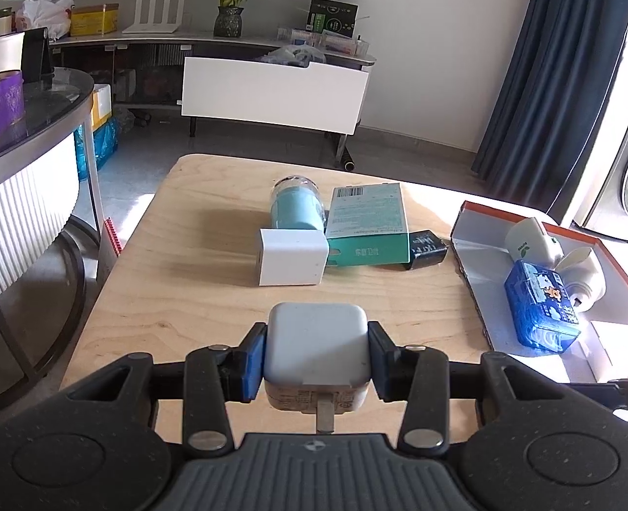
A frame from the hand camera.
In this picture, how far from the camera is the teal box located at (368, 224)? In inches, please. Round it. 12
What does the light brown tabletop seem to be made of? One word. Wood
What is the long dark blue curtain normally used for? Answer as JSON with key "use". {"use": "covering a window or door to block light and give privacy"}
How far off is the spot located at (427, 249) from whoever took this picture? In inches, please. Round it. 13
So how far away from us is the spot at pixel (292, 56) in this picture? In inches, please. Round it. 42
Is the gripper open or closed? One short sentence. The gripper is closed around a white object.
